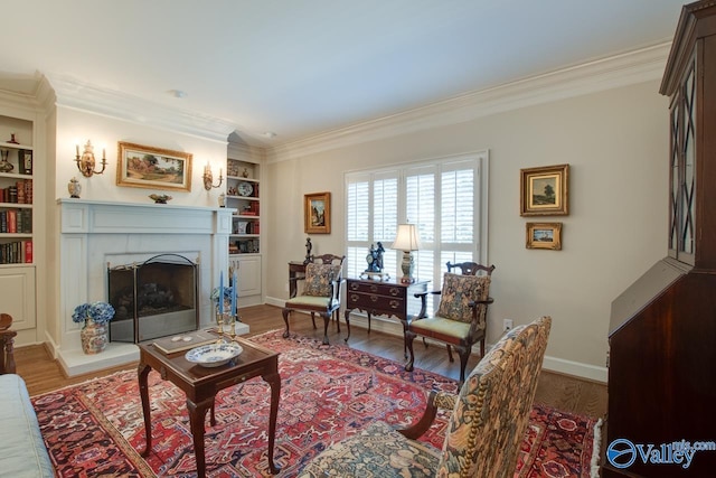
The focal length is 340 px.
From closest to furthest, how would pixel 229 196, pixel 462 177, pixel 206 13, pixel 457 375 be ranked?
1. pixel 206 13
2. pixel 457 375
3. pixel 462 177
4. pixel 229 196

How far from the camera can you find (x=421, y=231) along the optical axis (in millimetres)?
4180

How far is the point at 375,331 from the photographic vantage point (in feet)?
15.2

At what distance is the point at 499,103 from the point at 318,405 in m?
3.40

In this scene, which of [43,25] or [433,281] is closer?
[43,25]

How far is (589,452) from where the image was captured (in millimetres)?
2066

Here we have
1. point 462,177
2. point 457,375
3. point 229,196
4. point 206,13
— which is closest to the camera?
point 206,13

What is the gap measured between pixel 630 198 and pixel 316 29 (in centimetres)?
294

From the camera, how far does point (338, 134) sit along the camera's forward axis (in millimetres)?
5051

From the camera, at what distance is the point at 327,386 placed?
2.95 metres

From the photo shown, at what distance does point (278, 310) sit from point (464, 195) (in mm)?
3629

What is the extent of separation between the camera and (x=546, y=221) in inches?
131

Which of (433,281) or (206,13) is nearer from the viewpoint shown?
(206,13)

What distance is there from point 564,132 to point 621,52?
2.34 feet

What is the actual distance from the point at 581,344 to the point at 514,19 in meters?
2.81

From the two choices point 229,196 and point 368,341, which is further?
point 229,196

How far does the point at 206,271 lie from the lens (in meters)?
4.58

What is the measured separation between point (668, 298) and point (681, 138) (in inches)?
38.9

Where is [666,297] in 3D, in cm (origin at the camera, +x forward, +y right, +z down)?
(168, 152, 29)

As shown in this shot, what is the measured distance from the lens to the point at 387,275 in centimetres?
422

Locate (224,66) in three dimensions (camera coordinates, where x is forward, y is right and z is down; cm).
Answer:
(313, -123, -158)

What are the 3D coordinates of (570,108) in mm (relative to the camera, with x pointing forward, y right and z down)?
(3199, 1991, -1229)

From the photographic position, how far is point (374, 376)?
317 cm
